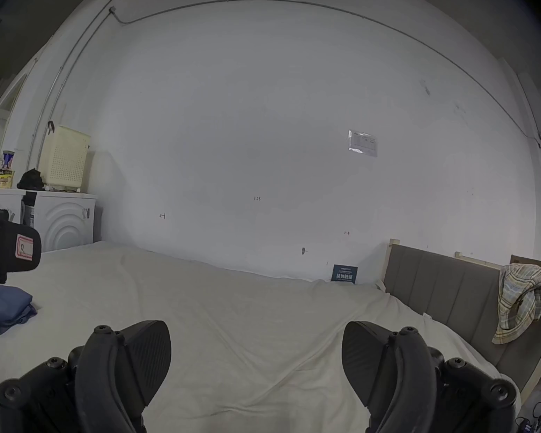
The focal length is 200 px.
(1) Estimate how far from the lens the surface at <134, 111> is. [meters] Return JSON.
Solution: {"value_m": 1.263}
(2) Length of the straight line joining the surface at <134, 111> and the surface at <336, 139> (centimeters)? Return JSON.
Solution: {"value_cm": 162.2}
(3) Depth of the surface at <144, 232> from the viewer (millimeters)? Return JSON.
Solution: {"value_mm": 1244}
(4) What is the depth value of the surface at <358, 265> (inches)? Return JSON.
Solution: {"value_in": 48.9}
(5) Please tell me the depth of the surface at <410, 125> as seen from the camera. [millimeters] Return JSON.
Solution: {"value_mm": 1267}
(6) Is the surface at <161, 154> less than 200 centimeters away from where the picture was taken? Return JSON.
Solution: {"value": true}
